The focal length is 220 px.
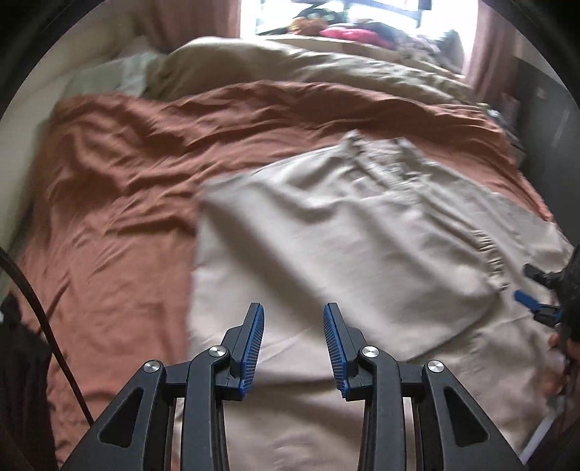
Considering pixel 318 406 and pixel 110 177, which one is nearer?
pixel 318 406

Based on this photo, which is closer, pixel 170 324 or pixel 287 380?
pixel 287 380

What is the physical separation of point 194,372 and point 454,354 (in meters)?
0.28

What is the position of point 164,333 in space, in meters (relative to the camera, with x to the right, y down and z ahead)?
(-0.144, 0.095, 0.214)

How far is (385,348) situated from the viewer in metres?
0.20

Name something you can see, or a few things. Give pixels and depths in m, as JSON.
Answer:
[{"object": "pale beige jacket", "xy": [344, 232], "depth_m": 0.289}, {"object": "rust-brown bedspread", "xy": [120, 174], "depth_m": 0.360}]

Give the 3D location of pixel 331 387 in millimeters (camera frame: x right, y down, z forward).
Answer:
(38, 124, 173)

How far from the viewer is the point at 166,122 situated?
41.9 cm

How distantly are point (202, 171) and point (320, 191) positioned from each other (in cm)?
22.5

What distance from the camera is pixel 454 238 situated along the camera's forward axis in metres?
0.28

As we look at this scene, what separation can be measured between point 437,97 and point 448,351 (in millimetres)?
877

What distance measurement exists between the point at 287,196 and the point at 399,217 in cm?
16.6

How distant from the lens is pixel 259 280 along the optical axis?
0.25 meters

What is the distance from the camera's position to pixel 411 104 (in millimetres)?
458

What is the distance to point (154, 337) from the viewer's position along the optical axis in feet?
0.69

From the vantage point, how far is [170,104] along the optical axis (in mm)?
462

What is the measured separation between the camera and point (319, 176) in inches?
13.84

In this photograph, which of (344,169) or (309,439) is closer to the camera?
(309,439)
